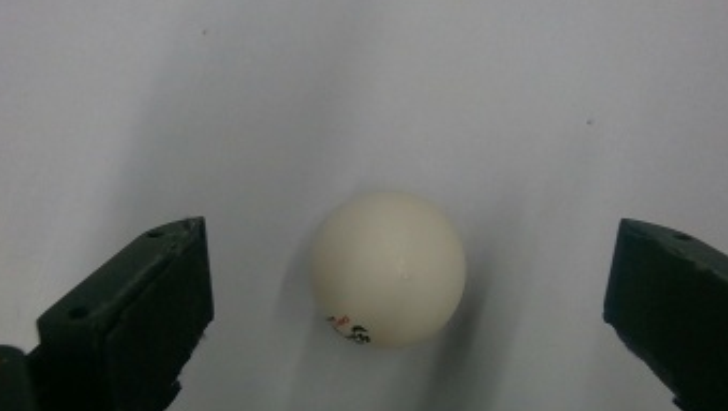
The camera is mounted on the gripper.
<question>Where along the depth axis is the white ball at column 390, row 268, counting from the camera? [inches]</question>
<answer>4.2 inches</answer>
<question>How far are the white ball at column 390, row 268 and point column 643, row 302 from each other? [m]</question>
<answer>0.050 meters</answer>
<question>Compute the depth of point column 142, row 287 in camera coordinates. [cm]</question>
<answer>7.0 centimeters</answer>
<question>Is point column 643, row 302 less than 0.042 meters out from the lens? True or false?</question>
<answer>false</answer>
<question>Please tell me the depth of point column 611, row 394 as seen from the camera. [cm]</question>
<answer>13.2 centimeters</answer>
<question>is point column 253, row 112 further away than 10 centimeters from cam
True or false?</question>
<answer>true</answer>
